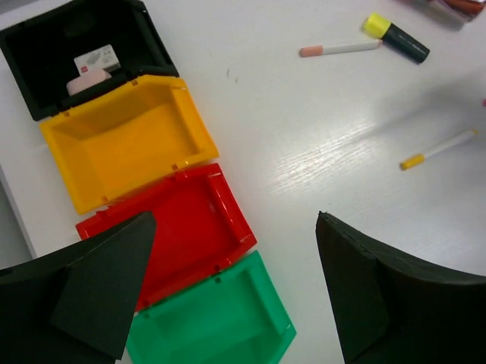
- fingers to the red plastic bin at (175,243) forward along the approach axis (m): 0.120
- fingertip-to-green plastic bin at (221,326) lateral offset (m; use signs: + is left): 0.026
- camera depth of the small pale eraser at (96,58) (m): 0.413
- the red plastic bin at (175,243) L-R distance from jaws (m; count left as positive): 0.089
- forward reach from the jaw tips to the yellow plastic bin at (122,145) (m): 0.230
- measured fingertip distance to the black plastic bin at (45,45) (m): 0.409
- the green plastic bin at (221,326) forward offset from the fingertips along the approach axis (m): 0.027
